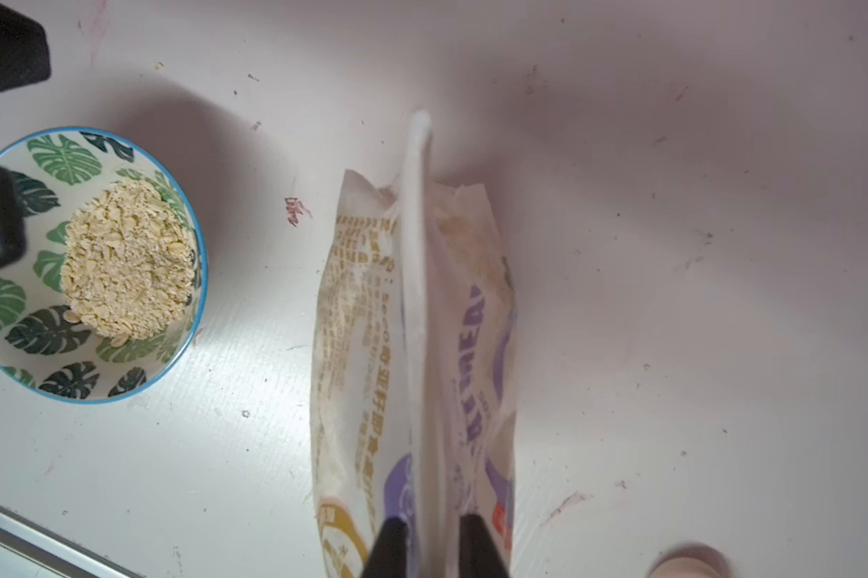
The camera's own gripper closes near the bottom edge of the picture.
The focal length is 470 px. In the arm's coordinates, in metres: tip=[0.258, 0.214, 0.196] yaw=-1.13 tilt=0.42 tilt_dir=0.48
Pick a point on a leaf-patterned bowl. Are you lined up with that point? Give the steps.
Leaf-patterned bowl: at (51, 329)
Going straight down, the gripper lands at: (429, 544)
Gap right in the image ≈ -0.202 m
Gap up in the image ≈ 0.015 m
Image right, in the arm's axes = (cos(yaw), sin(yaw)) = (cos(-1.13), sin(-1.13)) = (0.427, -0.904)
Image up, in the arm's axes = (-sin(yaw), cos(yaw)) = (0.904, 0.427)
Move = gap right × image right + gap up × image up = -0.202 × (0.427, -0.904) + 0.015 × (0.904, 0.427) = (-0.073, 0.189) m
New position = tip + move = (0.258, 0.214) + (-0.073, 0.189) = (0.185, 0.403) m
Length of the move = √((-0.073)² + 0.189²) = 0.203 m
Lined up (within 0.02 m)? 0.203 ≥ 0.02, so no
